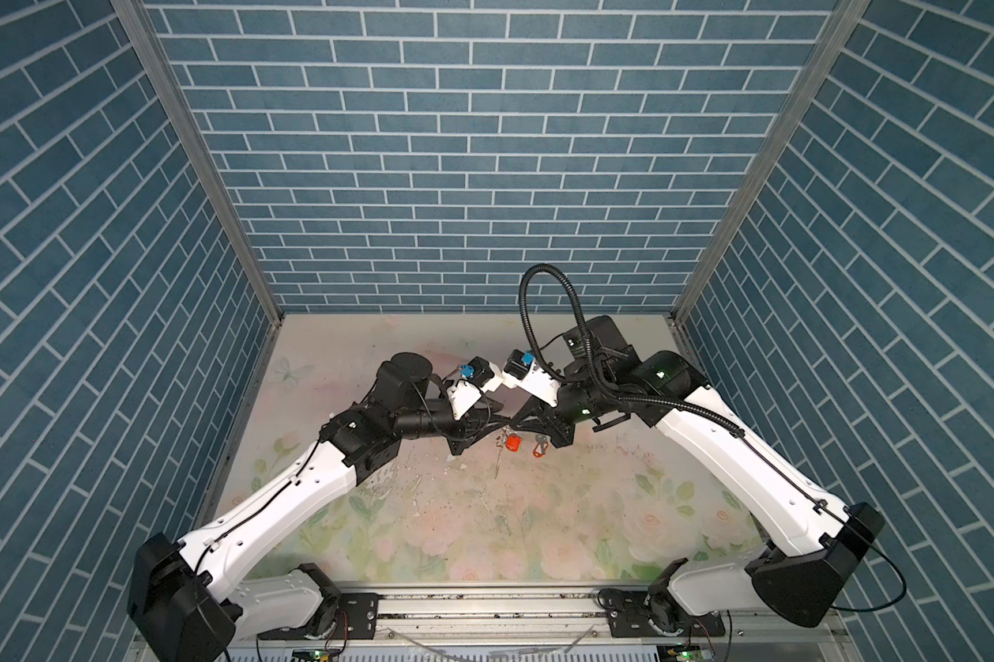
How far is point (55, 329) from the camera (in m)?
0.586
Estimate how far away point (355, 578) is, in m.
0.797
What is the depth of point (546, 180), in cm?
95.3
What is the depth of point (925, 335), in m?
0.608
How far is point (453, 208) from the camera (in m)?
1.004
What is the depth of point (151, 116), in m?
0.780
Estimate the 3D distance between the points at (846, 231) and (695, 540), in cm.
62.7
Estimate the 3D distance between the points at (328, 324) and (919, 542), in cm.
127.0
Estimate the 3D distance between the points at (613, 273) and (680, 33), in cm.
54.1
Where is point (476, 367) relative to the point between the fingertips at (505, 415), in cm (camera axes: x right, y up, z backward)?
-5.1, 8.1, 10.3
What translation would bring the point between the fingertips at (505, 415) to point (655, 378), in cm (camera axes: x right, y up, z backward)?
15.1, 7.2, 19.7
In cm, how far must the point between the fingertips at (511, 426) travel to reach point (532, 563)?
31.6
